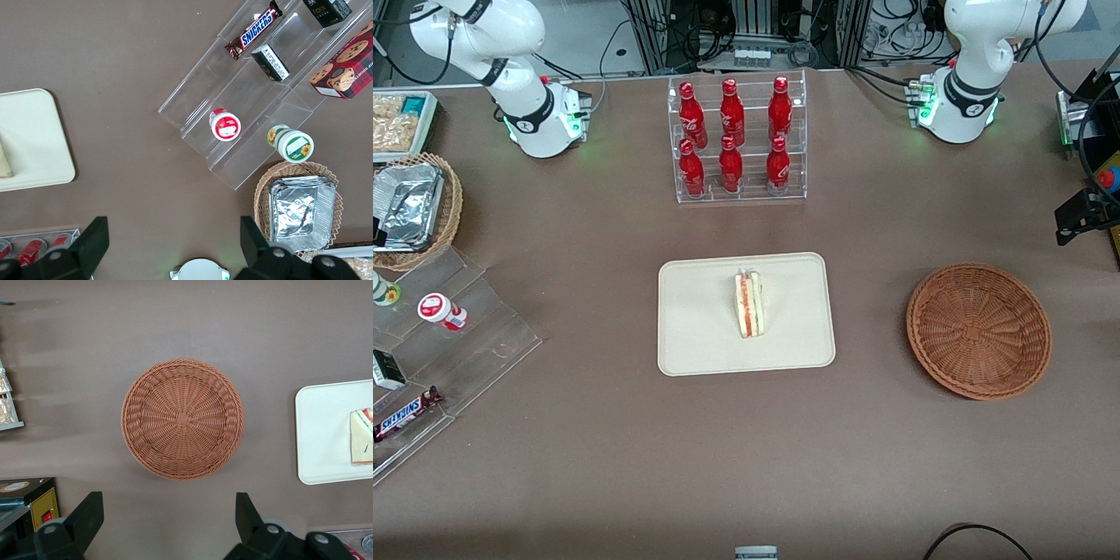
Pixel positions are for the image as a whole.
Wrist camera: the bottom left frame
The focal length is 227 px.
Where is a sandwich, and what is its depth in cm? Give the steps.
Location: (362, 438)
Edges: (361, 409), (361, 463)
Span in the image = 463 - 409 = 54 px
True span ≈ 14.7 cm
Distance from the camera = focal length * true span / span in the image = 227 * 14.7 / 54 = 61.8 cm
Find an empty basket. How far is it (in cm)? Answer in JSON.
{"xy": [182, 419], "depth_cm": 58.0}
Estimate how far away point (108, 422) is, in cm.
59.5
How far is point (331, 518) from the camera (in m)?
0.630
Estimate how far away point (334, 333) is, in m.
0.563
